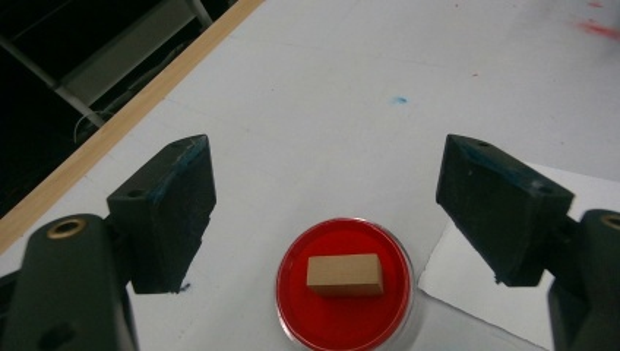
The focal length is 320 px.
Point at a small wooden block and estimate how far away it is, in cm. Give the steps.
Position in the image: (342, 275)
Edge pixels: (307, 277), (380, 274)
Size in pixels = sqrt((380 - 307)^2 + (277 - 274)^2) = 73 px
Physical size: about 3.6 cm
Depth = focal length * physical size / size in pixels = 320 * 3.6 / 73 = 15.8 cm
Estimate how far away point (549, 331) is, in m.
0.15
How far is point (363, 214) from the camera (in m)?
0.21
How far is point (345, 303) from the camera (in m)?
0.17
